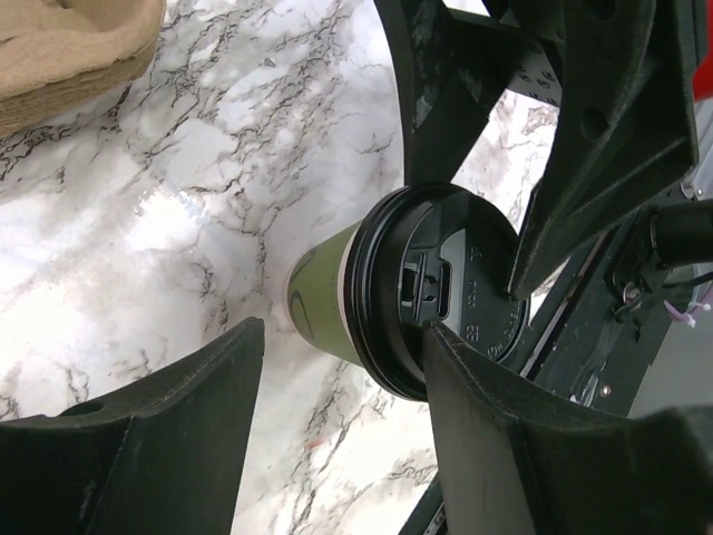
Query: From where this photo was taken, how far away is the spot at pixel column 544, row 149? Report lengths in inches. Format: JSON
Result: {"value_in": 15.3}
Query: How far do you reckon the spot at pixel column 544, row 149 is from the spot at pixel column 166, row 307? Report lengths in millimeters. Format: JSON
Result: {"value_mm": 337}
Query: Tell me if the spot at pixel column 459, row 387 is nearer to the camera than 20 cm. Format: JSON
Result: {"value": true}
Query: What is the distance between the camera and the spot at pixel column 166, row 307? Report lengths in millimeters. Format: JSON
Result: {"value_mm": 227}
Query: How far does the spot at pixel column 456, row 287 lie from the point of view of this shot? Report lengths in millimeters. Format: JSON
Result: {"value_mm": 163}
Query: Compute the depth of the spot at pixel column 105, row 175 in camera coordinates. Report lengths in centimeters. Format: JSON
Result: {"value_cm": 21.7}
